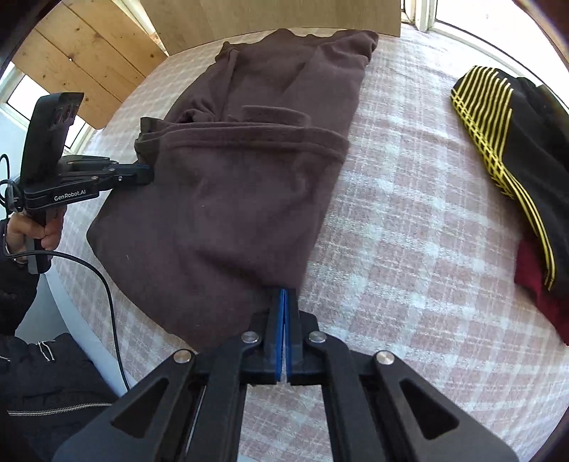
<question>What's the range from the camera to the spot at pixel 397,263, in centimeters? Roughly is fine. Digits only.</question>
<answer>16</answer>
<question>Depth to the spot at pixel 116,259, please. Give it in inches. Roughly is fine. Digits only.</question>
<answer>7</answer>
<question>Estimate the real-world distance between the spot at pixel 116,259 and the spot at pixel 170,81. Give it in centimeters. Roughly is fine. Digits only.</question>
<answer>42</answer>
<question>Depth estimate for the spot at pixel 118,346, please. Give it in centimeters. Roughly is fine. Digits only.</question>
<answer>19</answer>
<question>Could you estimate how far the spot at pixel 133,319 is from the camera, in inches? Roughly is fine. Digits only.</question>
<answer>8</answer>
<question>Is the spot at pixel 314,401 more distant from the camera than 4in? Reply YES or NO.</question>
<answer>YES</answer>
